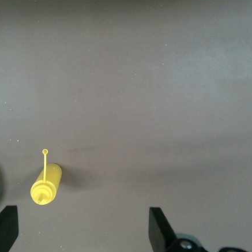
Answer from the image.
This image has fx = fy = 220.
### Tell me whether the yellow mustard bottle seen at [46, 185] sits left of the fingers.
yes

### How far forward until the jaws are level with the yellow mustard bottle seen at [46, 185]?
239 mm

